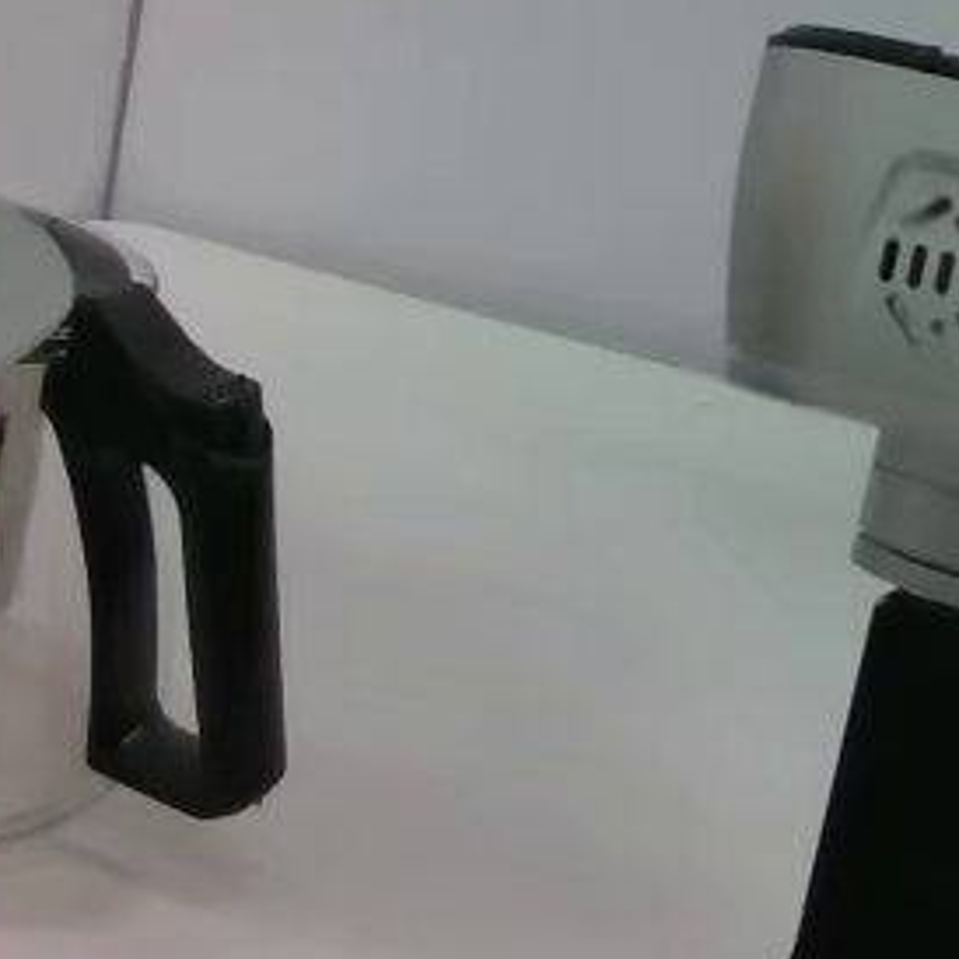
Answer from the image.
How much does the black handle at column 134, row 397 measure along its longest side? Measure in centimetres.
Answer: Around 10.9 centimetres long.
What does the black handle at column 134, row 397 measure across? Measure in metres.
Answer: About 0.040 metres.
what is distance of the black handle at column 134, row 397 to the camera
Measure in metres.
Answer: Depth: 0.416 metres.
